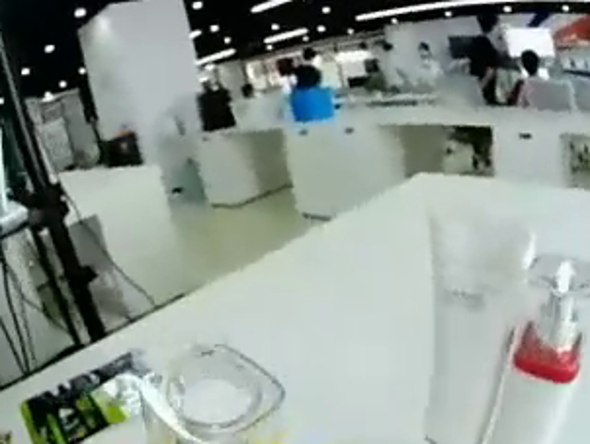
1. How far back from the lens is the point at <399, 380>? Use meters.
0.350m
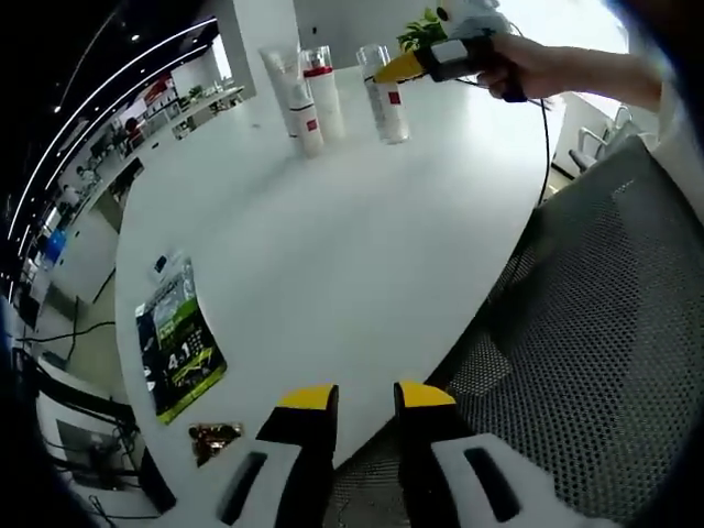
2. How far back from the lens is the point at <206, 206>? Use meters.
0.281m
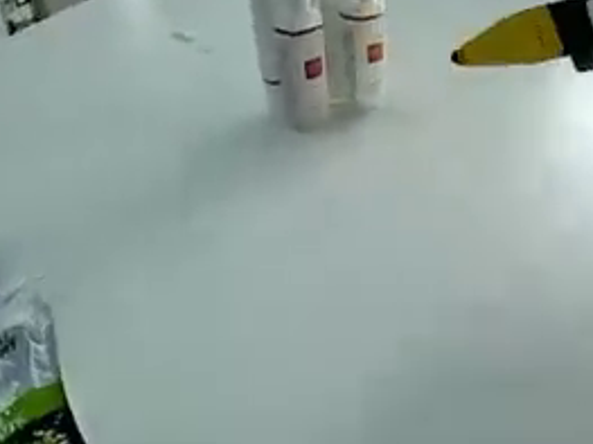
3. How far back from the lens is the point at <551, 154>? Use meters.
0.322m
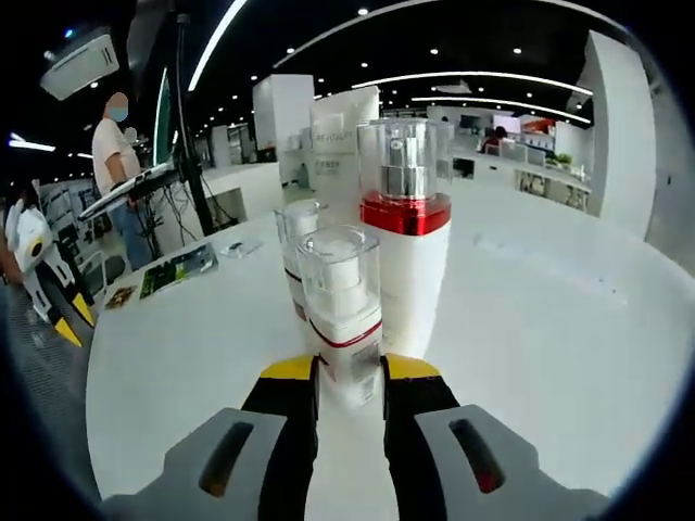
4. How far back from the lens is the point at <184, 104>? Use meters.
0.432m
